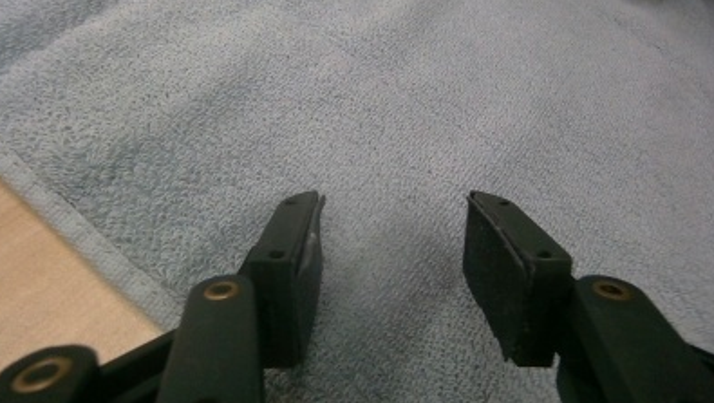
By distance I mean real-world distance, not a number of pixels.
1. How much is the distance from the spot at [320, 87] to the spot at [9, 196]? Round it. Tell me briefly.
Straight line: 0.10 m.
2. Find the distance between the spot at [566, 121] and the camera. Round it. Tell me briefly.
Around 0.18 m.
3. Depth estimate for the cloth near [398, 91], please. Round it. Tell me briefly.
0.16 m.
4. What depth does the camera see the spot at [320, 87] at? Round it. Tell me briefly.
The spot at [320, 87] sits about 0.15 m away.
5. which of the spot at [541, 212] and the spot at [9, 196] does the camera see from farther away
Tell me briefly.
It would be the spot at [541, 212].
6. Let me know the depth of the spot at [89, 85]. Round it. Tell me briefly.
Around 0.12 m.
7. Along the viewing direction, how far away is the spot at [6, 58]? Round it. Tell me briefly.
Estimated at 0.11 m.
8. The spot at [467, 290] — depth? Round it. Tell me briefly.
Depth: 0.12 m.
